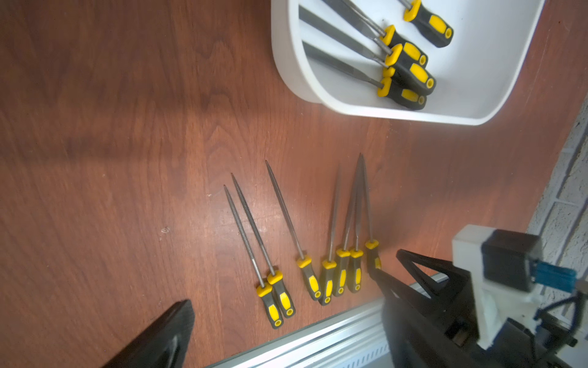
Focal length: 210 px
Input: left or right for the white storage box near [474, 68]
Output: Right.
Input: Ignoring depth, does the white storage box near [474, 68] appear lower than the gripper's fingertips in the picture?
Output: No.
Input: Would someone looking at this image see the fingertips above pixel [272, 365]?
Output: Yes.
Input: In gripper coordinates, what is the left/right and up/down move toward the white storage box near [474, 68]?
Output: 202mm right, 97mm up.
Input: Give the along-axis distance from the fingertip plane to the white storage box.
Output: 193mm.
